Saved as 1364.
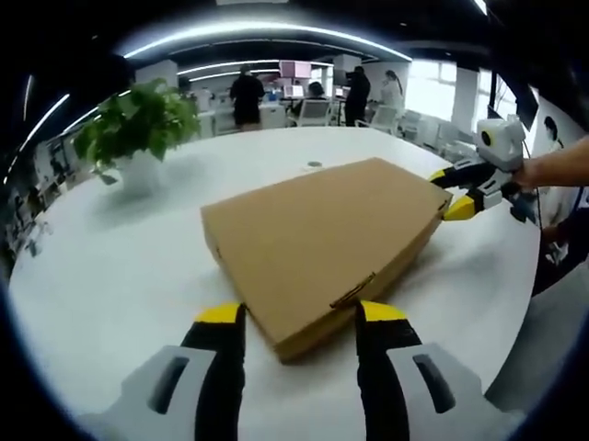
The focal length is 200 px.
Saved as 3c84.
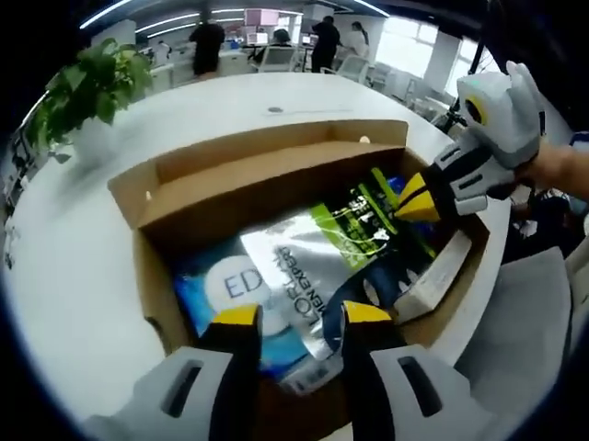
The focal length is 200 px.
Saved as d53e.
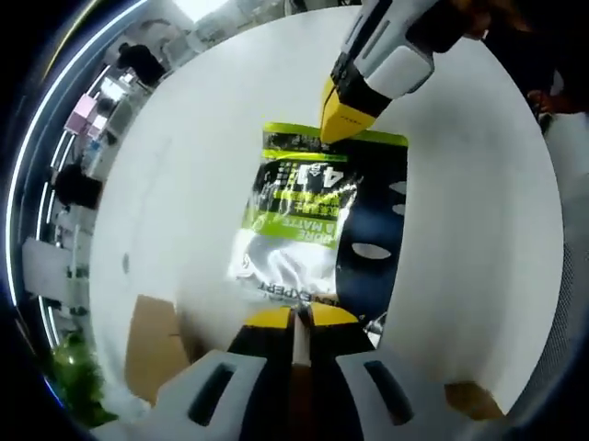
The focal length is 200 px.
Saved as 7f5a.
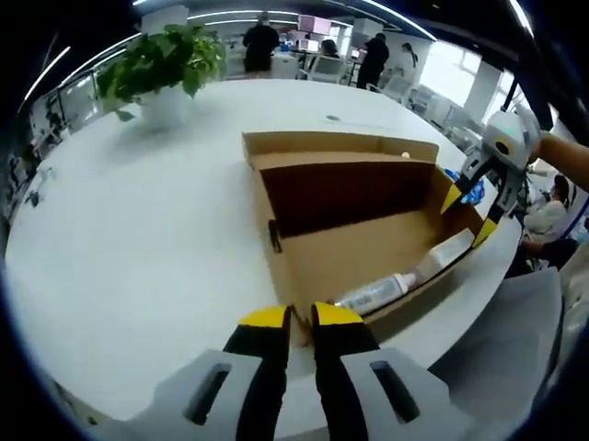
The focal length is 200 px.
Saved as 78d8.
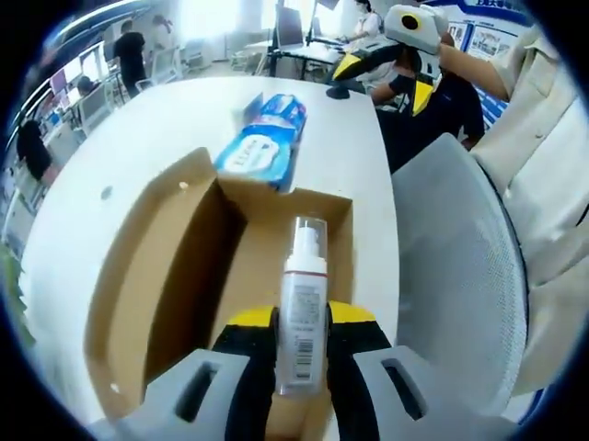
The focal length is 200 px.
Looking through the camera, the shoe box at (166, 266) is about 0.141 m away.
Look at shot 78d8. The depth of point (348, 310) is 0.093 m.
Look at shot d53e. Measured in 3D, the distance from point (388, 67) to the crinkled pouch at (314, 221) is 0.108 m.
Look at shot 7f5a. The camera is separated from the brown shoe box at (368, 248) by 0.244 m.
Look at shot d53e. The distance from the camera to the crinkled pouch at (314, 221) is 0.138 m.
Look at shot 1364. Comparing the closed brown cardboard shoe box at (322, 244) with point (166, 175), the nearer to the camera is the closed brown cardboard shoe box at (322, 244).
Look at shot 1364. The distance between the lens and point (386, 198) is 0.187 m.
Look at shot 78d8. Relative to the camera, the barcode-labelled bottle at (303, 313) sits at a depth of 0.101 m.
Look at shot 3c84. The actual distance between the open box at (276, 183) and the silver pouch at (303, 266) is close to 0.069 m.
